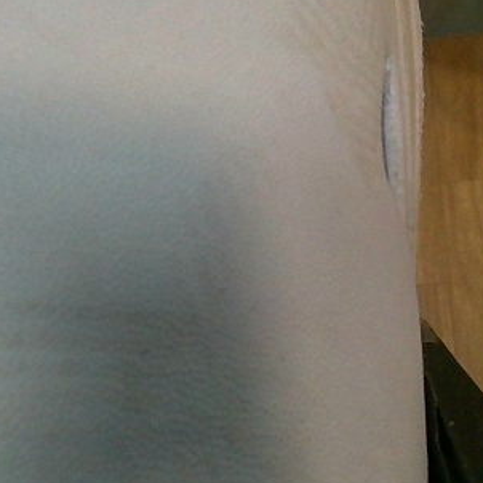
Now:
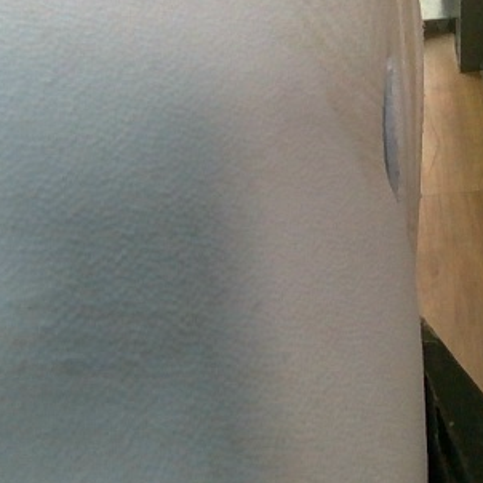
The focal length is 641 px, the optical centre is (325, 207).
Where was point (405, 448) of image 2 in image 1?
on the gripper
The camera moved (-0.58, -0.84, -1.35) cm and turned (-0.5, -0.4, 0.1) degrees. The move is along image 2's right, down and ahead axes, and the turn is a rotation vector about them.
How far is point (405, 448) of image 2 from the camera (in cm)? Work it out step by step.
In image 1: it moves with the camera, so can't triangulate
Depth ~ 6.8 cm
